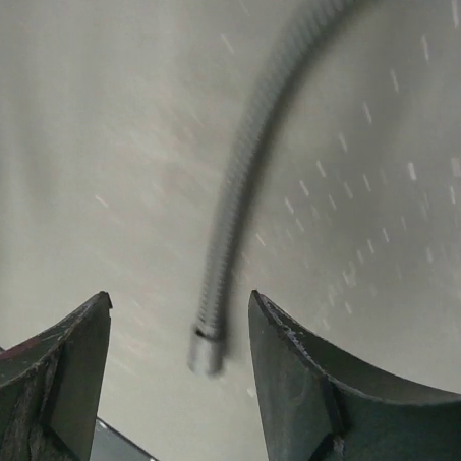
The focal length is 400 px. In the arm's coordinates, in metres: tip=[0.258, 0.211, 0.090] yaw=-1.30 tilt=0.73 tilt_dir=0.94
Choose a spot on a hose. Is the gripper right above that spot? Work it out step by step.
Hose: at (221, 255)
Going straight down, the gripper lands at: (253, 244)
Gap right in the picture ~ -0.015 m
Gap up in the picture ~ -0.006 m
Picture right, in the arm's axes = (cos(yaw), sin(yaw)) = (cos(-1.30), sin(-1.30)) = (0.267, -0.964)
Picture up, in the arm's axes = (-sin(yaw), cos(yaw)) = (0.964, 0.267)
Move = gap right * picture right + gap up * picture up = -0.015 * (0.267, -0.964) + (-0.006) * (0.964, 0.267) = (-0.010, 0.013) m
Target = tip + move = (0.258, 0.211) + (-0.010, 0.013) = (0.248, 0.224) m
Length of the move = sqrt((-0.010)**2 + 0.013**2) = 0.016 m
Lined up (within 0.02 m)? 0.016 < 0.02, so yes
